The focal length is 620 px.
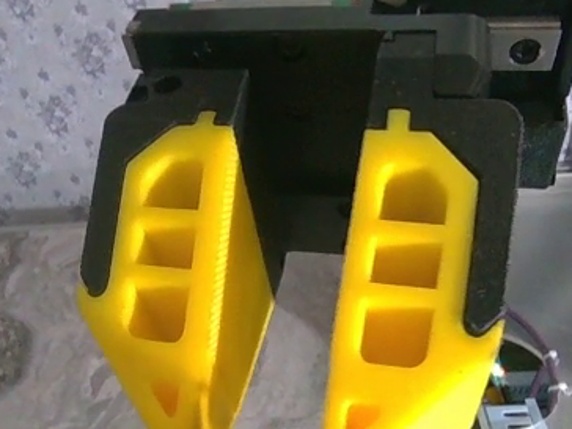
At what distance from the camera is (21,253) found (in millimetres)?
647

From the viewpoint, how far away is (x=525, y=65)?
13.1 centimetres

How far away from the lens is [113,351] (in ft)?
0.341

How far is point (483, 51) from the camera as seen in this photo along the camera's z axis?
0.119 meters

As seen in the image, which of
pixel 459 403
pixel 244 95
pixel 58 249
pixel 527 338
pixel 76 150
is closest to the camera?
pixel 459 403

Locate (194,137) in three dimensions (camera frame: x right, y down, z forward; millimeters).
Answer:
(-17, -14, 116)

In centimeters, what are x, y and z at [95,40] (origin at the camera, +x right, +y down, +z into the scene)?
(-19.9, -18.0, 65.1)

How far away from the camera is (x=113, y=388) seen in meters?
0.487

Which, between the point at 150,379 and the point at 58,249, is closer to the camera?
the point at 150,379

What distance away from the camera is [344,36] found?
12.3 centimetres

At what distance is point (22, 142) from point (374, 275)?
69.5 cm

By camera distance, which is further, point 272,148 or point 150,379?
point 272,148

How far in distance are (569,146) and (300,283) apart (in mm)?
366

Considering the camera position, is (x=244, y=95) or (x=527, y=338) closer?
(x=244, y=95)

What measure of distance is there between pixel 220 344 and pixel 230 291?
1.0 centimetres

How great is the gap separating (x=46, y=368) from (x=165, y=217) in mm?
457

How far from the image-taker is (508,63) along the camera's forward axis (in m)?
0.132

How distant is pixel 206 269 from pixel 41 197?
0.713 m

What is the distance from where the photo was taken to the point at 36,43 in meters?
0.651

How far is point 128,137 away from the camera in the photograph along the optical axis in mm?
119

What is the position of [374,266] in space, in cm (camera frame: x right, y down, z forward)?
(1.5, 0.9, 10.5)

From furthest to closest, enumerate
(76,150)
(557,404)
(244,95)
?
(76,150)
(557,404)
(244,95)

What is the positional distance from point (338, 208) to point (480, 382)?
0.221ft
